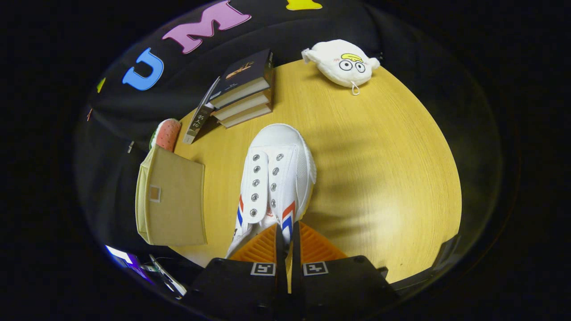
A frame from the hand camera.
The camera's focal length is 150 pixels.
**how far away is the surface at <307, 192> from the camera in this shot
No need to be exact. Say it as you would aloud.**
six inches

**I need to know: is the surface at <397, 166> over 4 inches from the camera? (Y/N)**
Y

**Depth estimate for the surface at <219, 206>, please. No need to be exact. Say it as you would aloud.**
thirteen inches

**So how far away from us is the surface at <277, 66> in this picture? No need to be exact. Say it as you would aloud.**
twenty inches

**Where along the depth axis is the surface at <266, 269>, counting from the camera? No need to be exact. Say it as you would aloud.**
two inches

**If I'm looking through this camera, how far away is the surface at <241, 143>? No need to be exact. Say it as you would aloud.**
fourteen inches

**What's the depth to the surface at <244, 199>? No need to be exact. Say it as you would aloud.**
six inches

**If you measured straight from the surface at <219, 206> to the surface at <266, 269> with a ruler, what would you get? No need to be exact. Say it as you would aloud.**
twelve inches

